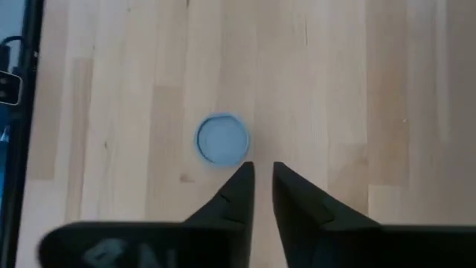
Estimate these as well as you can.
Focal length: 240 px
The separation between the fingertips and the short teal can near x=222, y=139 measures 18.7 cm.
